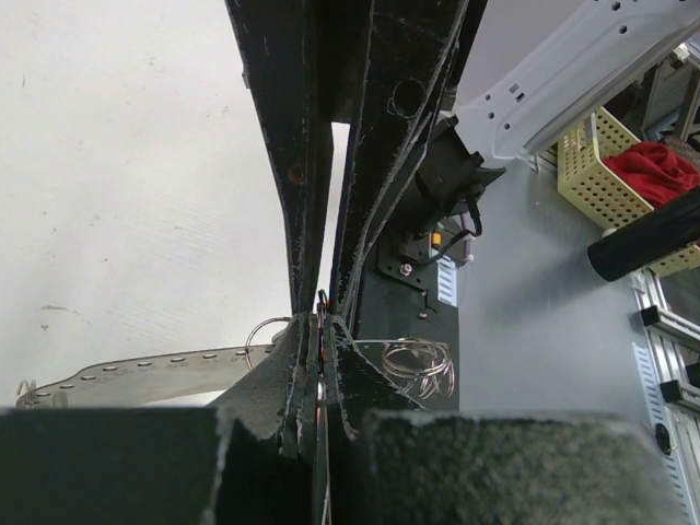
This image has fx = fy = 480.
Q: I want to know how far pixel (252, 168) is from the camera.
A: 51.2 centimeters.
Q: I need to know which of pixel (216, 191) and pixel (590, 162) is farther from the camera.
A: Pixel (590, 162).
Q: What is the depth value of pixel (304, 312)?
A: 15.0 centimeters.
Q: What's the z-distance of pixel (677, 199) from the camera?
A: 68.6 centimeters.
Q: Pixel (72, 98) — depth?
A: 44.1 centimeters.
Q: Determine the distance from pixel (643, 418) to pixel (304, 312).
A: 67.4 centimeters.
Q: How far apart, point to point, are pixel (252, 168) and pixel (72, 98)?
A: 18.4 centimeters.
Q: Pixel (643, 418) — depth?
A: 64.9 centimeters.
